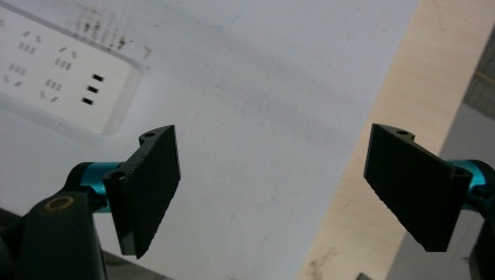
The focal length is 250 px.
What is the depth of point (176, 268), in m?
0.305
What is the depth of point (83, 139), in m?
0.302
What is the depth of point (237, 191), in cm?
30.7
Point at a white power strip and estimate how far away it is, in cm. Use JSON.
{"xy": [61, 75], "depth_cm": 27.4}
